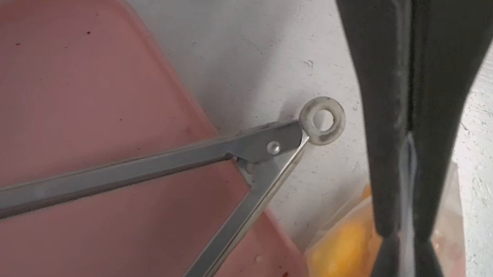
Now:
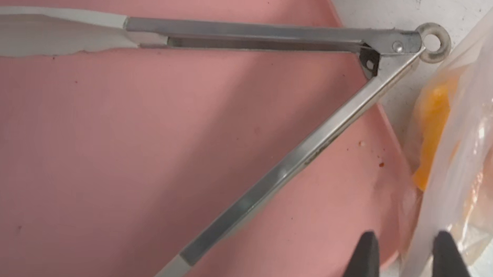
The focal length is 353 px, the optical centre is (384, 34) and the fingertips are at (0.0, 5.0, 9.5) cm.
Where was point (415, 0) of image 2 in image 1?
[307, 65]
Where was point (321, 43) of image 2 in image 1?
[179, 168]
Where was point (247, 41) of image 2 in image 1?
[82, 192]
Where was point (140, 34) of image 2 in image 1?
out of view
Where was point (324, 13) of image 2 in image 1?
[192, 117]
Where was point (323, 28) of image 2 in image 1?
[182, 148]
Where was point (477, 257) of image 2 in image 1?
out of view
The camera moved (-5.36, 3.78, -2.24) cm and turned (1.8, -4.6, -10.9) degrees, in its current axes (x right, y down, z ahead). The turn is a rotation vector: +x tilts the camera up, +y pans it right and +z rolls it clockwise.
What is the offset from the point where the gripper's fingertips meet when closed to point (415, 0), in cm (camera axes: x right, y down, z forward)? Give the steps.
Same point in image 1: (307, 65)
Lens distortion: small
With the camera's turn undone = (307, 65) rotated by (-1.8, 4.6, 10.9) degrees = (330, 63)
Disparity in x = 330 - 415 = -85 px
Pixels from centre = 330 - 384 = -54 px
Depth = (focal length · move right - pixels from centre · move ahead) / disparity = (353 · (-5.36) - (-54) · (-2.24)) / (-85) = (-1892.08 - 120.96) / (-85) = -2013.04 / (-85) = 23.7 cm
Right of the camera ≈ 2.1 cm
Down from the camera ≈ -2.1 cm
Offset = (right, down, depth) - fingertips = (2.1, -2.1, 23.7) - (0.0, 5.0, 9.5) = (2.1, -7.1, 14.2) cm
Between the fingers? no
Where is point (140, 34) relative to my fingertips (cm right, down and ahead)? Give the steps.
Same point in image 1: out of view, so can't triangulate
Depth by eye ≈ 17.2 cm
Right of the camera = (x - centre x) · depth / focal length = (140 - 384) · 17.2 / 353 = -11.9 cm
Down from the camera = (y - centre y) · depth / focal length = (34 - 34) · 17.2 / 353 = 0.0 cm
Offset = (right, down, depth) - fingertips = (-11.9, 0.0, 17.2) - (0.0, 5.0, 9.5) = (-11.9, -5.0, 7.7) cm
Between the fingers? no
